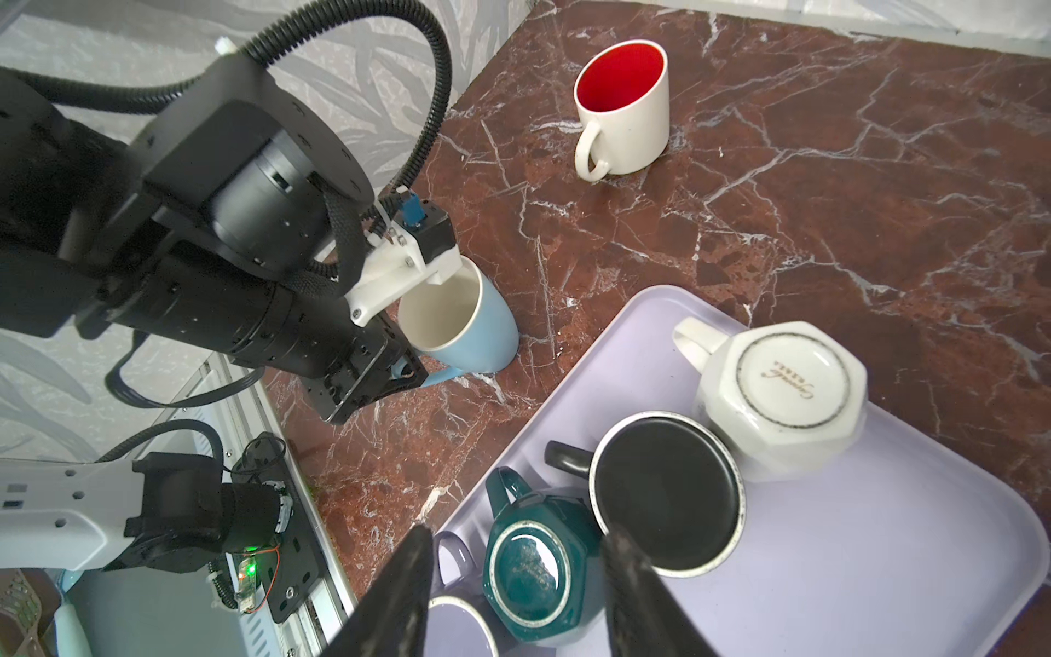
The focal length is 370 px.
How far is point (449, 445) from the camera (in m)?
0.376
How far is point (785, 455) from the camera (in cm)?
18.8
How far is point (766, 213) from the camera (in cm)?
33.0
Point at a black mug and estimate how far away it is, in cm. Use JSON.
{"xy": [665, 487], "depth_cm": 20.4}
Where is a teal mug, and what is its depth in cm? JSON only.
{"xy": [542, 576], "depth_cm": 19.9}
